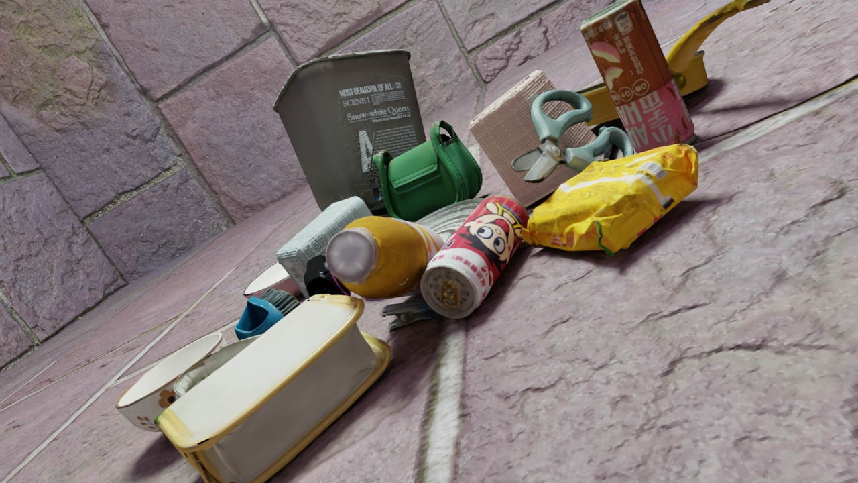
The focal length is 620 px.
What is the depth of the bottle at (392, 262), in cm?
51.9
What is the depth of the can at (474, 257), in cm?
53.1
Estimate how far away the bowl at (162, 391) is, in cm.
60.2
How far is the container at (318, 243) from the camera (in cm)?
79.2
